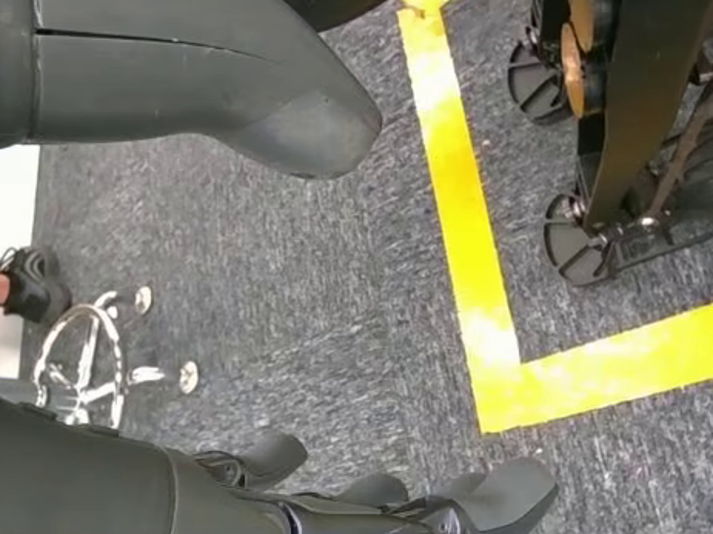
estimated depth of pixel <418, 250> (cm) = 73.1
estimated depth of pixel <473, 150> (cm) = 71.0
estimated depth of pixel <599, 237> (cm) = 57.9
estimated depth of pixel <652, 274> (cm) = 55.8
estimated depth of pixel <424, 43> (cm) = 78.6
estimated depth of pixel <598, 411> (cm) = 56.5
